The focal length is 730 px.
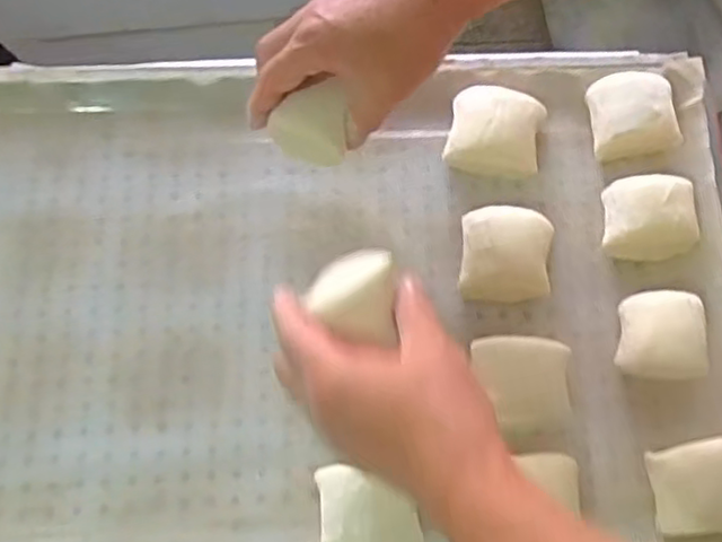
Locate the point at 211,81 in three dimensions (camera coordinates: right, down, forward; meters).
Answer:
(-0.111, -0.145, 0.580)

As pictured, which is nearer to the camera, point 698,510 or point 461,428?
point 461,428

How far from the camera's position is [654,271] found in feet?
1.70

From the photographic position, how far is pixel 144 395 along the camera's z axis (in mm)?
536

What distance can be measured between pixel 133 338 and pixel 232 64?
0.720 ft

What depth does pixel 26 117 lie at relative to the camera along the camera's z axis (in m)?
0.59

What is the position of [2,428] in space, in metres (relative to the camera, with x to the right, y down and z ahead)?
(-0.240, 0.107, 0.542)

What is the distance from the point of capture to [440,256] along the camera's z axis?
1.790 ft

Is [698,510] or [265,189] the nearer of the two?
[698,510]

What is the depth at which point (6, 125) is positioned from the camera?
594 millimetres

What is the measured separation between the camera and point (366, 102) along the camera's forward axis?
46.6cm

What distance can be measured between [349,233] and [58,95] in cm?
24.4

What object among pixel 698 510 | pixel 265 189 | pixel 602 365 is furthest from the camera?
pixel 265 189

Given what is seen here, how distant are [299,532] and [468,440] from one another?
217 millimetres

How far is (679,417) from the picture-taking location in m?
0.49

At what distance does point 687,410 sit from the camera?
490mm

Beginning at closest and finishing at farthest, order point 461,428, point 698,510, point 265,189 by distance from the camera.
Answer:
point 461,428
point 698,510
point 265,189

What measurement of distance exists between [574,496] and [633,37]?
1049 mm

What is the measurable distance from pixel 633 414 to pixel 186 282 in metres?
0.34

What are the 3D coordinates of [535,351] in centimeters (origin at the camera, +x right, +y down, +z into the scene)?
(11.9, 5.5, 48.3)

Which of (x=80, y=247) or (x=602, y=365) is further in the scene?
(x=80, y=247)

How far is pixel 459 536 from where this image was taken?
0.32 m

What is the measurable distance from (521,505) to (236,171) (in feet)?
1.17
